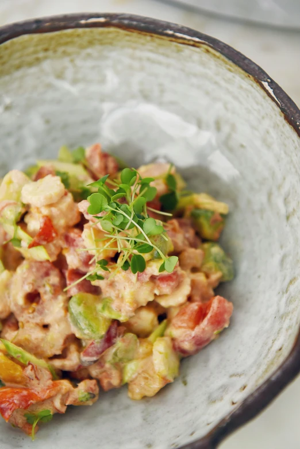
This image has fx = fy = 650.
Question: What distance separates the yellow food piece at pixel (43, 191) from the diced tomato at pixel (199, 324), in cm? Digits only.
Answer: 7.5

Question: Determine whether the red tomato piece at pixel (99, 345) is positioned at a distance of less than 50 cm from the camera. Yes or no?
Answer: yes

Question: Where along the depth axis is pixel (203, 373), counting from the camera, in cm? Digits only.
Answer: 23.7

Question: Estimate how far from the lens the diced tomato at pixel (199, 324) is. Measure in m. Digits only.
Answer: 0.234

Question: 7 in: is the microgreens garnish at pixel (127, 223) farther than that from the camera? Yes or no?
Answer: yes

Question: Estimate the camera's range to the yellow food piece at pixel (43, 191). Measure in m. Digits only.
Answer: 0.240

